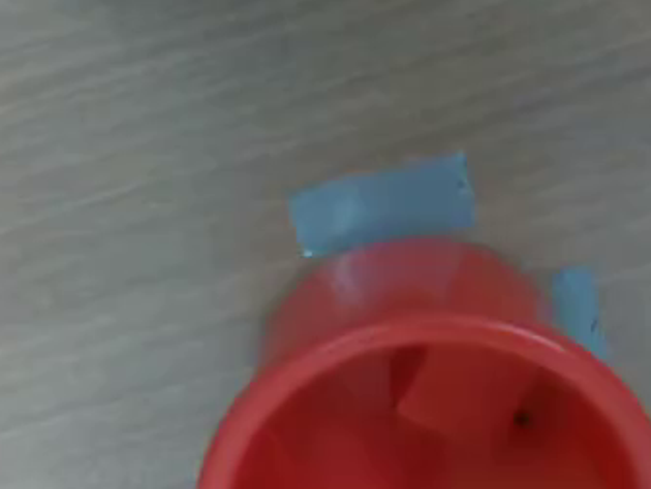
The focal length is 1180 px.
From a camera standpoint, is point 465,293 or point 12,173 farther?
point 12,173

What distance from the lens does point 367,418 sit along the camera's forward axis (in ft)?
0.994

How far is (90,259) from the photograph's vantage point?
295 millimetres

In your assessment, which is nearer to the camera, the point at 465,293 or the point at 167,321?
the point at 465,293

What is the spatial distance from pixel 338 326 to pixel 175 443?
0.334 feet

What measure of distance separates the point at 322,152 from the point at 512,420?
0.079 m

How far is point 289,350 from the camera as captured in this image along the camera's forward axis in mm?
232

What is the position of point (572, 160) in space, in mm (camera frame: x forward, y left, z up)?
(285, -59, 20)

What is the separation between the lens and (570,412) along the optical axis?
0.907 feet

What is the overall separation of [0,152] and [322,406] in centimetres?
10.1

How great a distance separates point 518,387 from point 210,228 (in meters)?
0.084

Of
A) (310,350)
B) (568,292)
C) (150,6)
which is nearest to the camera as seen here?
(310,350)

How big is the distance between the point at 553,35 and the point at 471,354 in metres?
0.075

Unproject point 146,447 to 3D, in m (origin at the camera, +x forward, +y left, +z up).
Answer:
(0.312, 0.048, -0.054)

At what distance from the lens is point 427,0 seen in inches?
10.76

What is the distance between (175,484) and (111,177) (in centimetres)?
8.6

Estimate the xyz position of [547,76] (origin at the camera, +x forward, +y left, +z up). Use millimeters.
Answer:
(279, -52, 39)

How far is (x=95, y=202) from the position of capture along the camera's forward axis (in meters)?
0.290

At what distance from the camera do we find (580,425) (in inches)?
10.68

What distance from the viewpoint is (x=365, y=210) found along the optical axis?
29.0cm

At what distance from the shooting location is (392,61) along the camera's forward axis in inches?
10.94

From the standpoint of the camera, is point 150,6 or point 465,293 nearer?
point 465,293

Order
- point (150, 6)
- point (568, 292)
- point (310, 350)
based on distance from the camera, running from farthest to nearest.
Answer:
point (568, 292) → point (150, 6) → point (310, 350)
